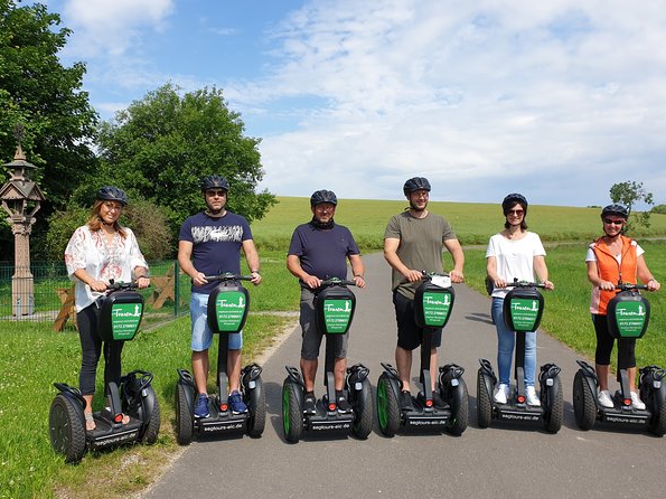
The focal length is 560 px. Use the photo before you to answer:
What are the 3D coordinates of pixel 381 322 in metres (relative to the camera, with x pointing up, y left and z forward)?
(-1.41, -0.93, 10.71)

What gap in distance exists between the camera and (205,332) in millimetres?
4453

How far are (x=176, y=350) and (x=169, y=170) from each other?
27.6m

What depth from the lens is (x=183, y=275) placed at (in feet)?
41.0

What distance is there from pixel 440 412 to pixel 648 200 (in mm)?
65403

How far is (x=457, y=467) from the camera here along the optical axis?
390 centimetres

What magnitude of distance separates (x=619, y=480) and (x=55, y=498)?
3593 mm

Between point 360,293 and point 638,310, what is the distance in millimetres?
11191

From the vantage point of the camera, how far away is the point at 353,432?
4.53m

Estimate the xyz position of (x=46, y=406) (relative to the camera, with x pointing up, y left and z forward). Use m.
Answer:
(-1.45, 2.64, 5.08)

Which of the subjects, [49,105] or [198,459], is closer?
[198,459]

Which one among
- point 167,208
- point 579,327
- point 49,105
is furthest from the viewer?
point 167,208

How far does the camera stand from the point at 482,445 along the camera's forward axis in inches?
170

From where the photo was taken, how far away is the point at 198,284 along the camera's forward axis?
430cm

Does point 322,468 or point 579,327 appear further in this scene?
point 579,327

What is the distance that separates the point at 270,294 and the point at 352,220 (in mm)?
57724

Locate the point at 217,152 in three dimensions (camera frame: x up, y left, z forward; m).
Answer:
(6.27, 7.47, 35.85)

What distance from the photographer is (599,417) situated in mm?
4736

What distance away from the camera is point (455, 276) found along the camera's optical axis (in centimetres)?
453

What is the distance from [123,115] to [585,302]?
122 ft

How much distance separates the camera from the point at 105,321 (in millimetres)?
3850

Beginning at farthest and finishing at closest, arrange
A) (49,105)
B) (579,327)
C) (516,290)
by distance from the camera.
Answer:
(49,105) → (579,327) → (516,290)

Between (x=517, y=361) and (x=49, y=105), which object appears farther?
(x=49, y=105)
